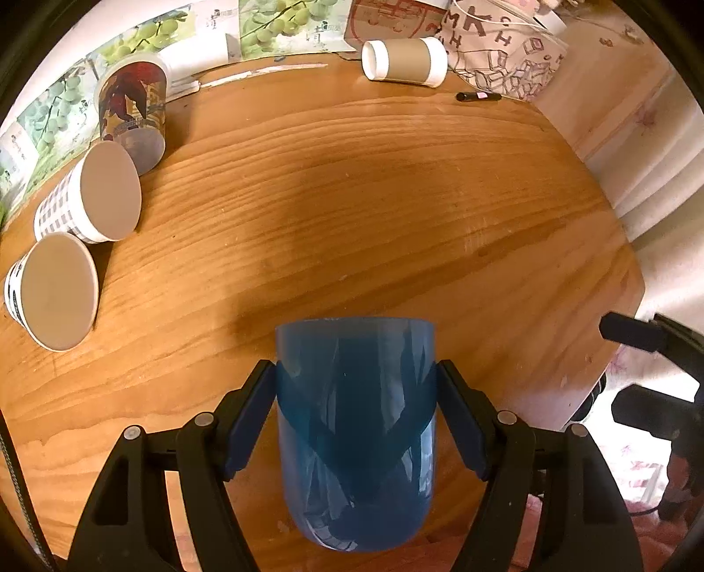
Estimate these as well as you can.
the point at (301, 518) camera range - 80 mm.
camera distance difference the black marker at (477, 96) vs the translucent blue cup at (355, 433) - 181 mm.
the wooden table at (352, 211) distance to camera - 177 mm.
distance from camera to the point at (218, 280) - 148 mm.
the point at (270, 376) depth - 104 mm.
